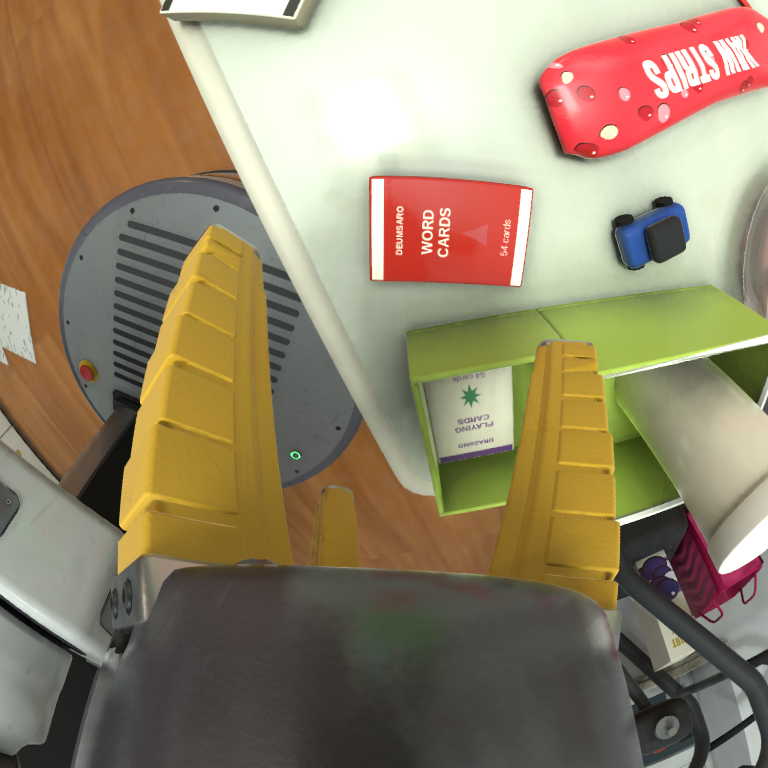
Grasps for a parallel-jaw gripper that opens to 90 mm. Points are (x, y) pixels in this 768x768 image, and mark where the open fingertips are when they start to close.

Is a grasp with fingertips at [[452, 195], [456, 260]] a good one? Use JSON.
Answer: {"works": false, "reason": "too_narrow"}

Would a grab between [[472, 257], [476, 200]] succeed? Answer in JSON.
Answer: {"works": false, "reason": "too_narrow"}

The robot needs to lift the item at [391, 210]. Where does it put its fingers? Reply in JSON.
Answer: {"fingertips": [[444, 291], [451, 160]]}

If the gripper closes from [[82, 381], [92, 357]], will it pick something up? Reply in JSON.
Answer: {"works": true}

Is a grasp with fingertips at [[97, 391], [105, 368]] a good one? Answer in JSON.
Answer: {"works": false, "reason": "misses"}

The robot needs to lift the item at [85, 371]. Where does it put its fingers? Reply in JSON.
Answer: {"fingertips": [[74, 357], [101, 385]]}

